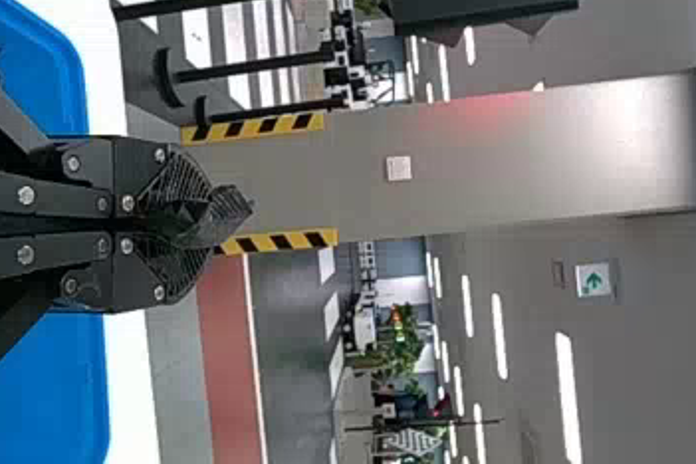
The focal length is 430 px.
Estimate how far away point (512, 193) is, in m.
2.21
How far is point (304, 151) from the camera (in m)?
2.31
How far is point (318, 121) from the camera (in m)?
2.30
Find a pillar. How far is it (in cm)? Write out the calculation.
Position in the image: (522, 157)
Opposite edges: (441, 103), (452, 231)
Size in pixels = √((452 - 441)² + (231 - 103)²) = 128 px
Real size ≈ 67.7 cm
Distance from the camera = focal length · real size / size in pixels = 430 · 67.7 / 128 = 227.4 cm
